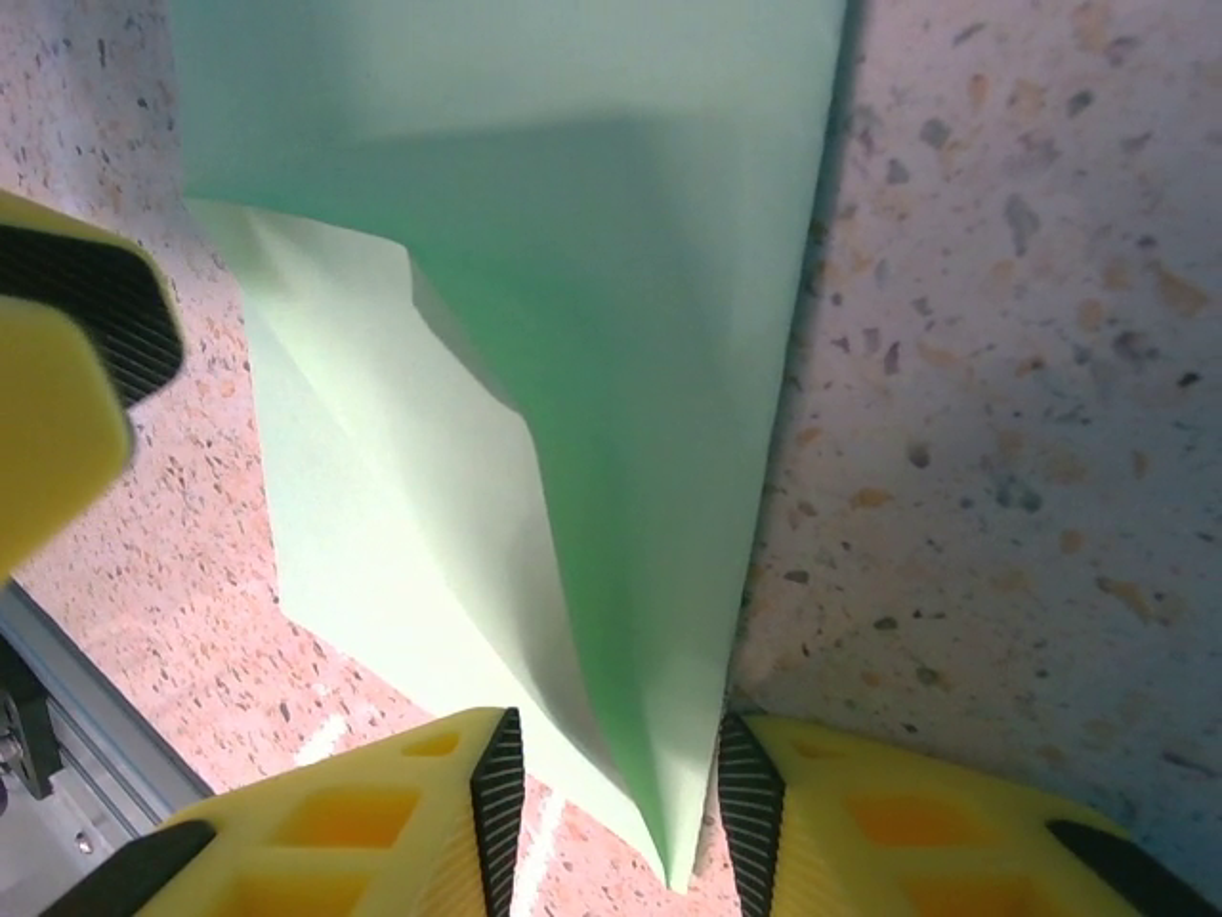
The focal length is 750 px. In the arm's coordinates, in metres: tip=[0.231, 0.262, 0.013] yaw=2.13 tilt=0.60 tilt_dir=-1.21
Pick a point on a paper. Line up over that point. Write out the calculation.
Paper: at (575, 251)
Where the gripper would land: (649, 718)
Offset right in the image ≈ -0.009 m
Offset up in the image ≈ 0.059 m
Image right, in the arm's axes = (cos(yaw), sin(yaw)) = (cos(2.13), sin(2.13)) = (-0.531, 0.848)
Image up, in the arm's axes = (-sin(yaw), cos(yaw)) = (-0.848, -0.531)
Move = offset right * image right + offset up * image up = -0.009 * (-0.531, 0.848) + 0.059 * (-0.848, -0.531) = (-0.045, -0.039) m
Target = tip + move = (0.231, 0.262) + (-0.045, -0.039) = (0.186, 0.223) m
Length of the move = sqrt((-0.045)^2 + (-0.039)^2) = 0.060 m
Lined up before the move (within 0.02 m)? 0.060 >= 0.02, so no
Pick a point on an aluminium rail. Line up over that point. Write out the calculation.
Aluminium rail: at (100, 711)
Where the gripper would land: (649, 718)
Offset right in the image ≈ -0.233 m
Offset up in the image ≈ -0.105 m
Image right, in the arm's axes = (cos(yaw), sin(yaw)) = (cos(2.13), sin(2.13)) = (-0.531, 0.848)
Image up, in the arm's axes = (-sin(yaw), cos(yaw)) = (-0.848, -0.531)
Move = offset right * image right + offset up * image up = -0.233 * (-0.531, 0.848) + (-0.105) * (-0.848, -0.531) = (0.213, -0.142) m
Target = tip + move = (0.231, 0.262) + (0.213, -0.142) = (0.444, 0.120) m
Length of the move = sqrt(0.213^2 + (-0.142)^2) = 0.256 m
Lined up before the move (within 0.02 m)? 0.256 >= 0.02, so no
